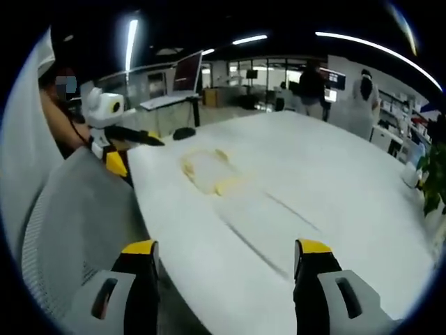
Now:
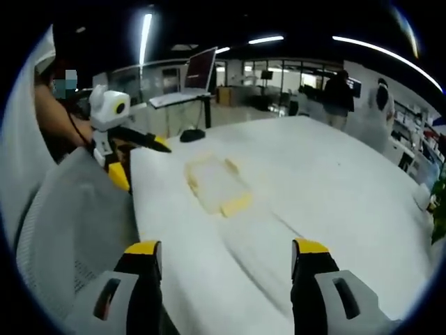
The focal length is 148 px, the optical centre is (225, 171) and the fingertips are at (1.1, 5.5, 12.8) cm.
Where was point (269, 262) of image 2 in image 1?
[265, 231]
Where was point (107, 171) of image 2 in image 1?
[105, 161]
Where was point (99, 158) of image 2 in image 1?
[97, 150]
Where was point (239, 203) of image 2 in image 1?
[231, 184]
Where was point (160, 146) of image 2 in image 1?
[154, 141]
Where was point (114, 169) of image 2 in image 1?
[112, 158]
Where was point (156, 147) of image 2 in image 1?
[150, 142]
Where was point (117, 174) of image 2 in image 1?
[115, 162]
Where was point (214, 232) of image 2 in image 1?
[211, 209]
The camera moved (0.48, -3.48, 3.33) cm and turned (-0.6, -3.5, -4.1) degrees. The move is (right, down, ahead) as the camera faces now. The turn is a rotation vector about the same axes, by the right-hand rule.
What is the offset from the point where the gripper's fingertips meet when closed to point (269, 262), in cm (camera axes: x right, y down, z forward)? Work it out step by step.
Match in image 1: (265, 231)
Lens distortion: too large to triangulate
Depth ≈ 18.1 cm
Right of the camera ≈ 6.5 cm
Down from the camera ≈ 13.4 cm
Offset = (right, down, depth) − fingertips = (6.5, 13.4, 18.1) − (1.1, 5.5, 12.8) = (5.4, 7.9, 5.3) cm
If I closed now, would that point be between the fingertips? no
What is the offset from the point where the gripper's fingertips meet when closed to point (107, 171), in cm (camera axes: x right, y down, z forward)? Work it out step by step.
Match in image 1: (105, 161)
Lens distortion: too large to triangulate
Depth ≈ 18.2 cm
Right of the camera ≈ -18.9 cm
Down from the camera ≈ 0.0 cm
Offset = (right, down, depth) − fingertips = (-18.9, 0.0, 18.2) − (1.1, 5.5, 12.8) = (-20.0, -5.5, 5.4) cm
If I closed now, would that point be between the fingertips? no
